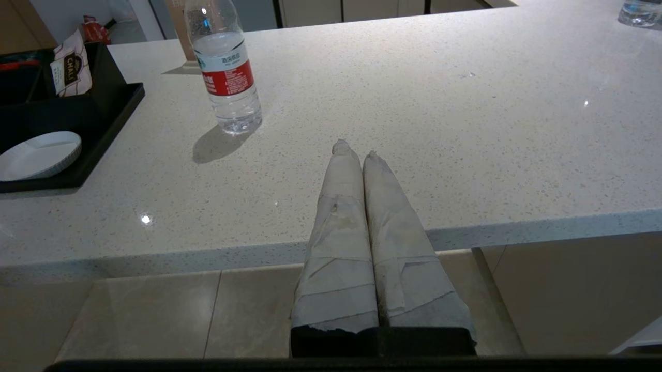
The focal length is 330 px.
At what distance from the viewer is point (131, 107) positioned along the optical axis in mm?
526

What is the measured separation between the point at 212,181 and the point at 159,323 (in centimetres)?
106.4

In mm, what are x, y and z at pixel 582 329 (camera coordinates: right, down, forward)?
(557, 321, 743)

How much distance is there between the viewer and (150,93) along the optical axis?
575 mm

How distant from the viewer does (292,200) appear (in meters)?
0.37

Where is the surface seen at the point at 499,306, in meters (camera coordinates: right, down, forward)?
(0.567, 0.410, 1.145)

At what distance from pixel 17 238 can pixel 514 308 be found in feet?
3.85

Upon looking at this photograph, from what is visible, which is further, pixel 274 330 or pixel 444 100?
pixel 274 330

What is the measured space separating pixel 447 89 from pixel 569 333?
2.274 feet

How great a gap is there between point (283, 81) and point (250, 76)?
0.14 meters

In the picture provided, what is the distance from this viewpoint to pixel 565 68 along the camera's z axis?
0.53m

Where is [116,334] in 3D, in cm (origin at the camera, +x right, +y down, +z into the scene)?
(-79.2, 52.8, 118.1)

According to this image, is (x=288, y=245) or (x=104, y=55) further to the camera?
(x=104, y=55)

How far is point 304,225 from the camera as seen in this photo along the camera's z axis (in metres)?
0.34

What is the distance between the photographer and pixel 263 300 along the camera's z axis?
4.047 feet

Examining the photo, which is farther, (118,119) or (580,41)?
(580,41)

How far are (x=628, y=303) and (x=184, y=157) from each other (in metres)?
0.81

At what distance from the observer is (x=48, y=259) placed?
33.5 centimetres

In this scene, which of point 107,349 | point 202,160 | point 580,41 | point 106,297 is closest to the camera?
point 202,160

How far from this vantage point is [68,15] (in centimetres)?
265.9

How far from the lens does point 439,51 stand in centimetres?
60.5

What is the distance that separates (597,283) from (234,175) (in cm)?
75.3

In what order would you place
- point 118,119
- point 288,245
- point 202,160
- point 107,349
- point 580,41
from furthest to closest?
point 107,349, point 580,41, point 118,119, point 202,160, point 288,245
